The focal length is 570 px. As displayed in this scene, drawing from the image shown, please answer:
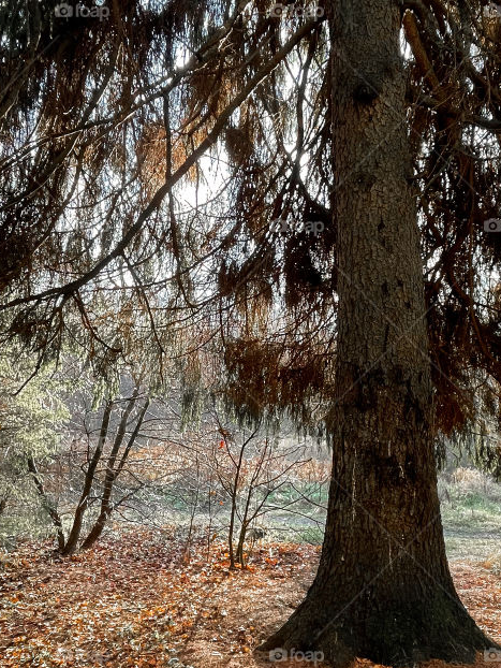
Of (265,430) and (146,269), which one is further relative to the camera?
(265,430)

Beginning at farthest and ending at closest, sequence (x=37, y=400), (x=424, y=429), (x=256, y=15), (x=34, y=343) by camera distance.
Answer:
1. (x=37, y=400)
2. (x=256, y=15)
3. (x=34, y=343)
4. (x=424, y=429)

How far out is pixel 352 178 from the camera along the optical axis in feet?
11.4

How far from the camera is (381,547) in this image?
9.76 ft

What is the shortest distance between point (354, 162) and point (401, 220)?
45cm

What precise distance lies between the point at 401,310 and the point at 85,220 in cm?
215

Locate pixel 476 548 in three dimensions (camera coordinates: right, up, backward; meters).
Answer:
(3.83, -3.63, -9.18)

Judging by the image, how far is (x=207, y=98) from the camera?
13.9 ft

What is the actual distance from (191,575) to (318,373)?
10.4ft

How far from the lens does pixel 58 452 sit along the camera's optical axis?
717 cm

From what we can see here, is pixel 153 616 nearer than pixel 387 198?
No

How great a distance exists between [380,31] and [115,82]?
172 cm

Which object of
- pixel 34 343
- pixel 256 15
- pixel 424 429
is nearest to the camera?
pixel 424 429

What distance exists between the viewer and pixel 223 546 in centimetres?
780

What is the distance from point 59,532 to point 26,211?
480 cm

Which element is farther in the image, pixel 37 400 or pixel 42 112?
pixel 37 400

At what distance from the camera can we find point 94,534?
23.6 feet

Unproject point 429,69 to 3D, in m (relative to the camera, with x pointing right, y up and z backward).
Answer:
(1.21, 1.75, -3.91)

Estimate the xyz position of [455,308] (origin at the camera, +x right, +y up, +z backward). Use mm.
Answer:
(1538, 171, -4219)

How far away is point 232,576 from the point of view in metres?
6.14

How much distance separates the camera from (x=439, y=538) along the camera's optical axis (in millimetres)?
3062

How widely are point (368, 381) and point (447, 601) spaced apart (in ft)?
4.23

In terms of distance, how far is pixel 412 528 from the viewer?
298cm
